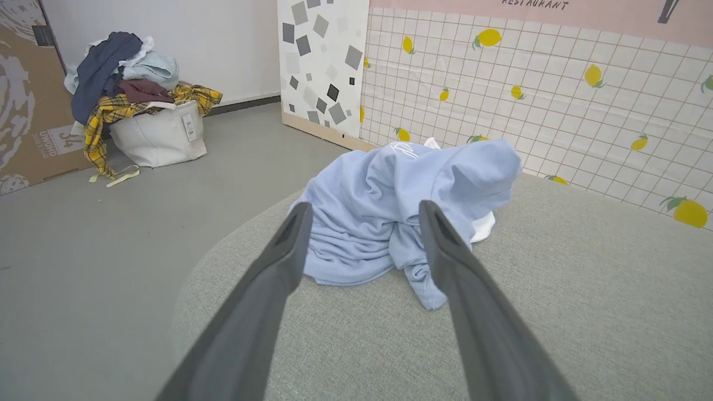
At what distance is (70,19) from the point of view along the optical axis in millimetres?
1104

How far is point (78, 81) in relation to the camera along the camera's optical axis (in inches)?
37.73

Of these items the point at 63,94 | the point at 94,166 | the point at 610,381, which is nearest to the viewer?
the point at 610,381

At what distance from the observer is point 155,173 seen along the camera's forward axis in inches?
46.27

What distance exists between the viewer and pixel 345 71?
4.054ft

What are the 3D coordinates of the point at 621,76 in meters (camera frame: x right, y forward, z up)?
(0.732, 0.709, 0.310)

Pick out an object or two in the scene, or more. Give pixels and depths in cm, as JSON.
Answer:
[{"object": "garment", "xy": [384, 206], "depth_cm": 27.4}]

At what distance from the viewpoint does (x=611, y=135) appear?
770mm

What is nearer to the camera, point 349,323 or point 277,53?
point 349,323

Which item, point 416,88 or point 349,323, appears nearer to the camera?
point 349,323

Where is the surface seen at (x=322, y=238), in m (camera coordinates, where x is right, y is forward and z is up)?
(-0.034, 0.282, -0.051)

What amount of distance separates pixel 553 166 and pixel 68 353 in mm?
1397

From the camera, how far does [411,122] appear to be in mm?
1142

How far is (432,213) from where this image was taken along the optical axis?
0.103 meters

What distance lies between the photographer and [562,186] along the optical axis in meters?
0.457

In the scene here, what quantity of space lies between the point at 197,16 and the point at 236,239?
5.558ft

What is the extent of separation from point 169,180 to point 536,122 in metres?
1.412

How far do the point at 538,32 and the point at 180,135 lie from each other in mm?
1394
